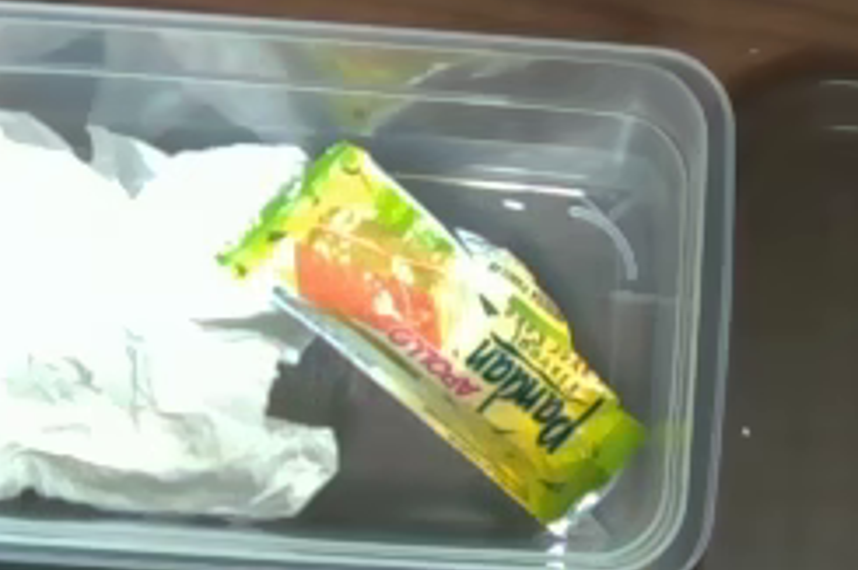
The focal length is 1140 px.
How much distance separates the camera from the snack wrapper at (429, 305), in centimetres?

About 35.5 centimetres from the camera.

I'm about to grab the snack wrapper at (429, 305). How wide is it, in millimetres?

Approximately 55 millimetres.

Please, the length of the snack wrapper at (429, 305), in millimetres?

I'd put the snack wrapper at (429, 305) at 132 millimetres.

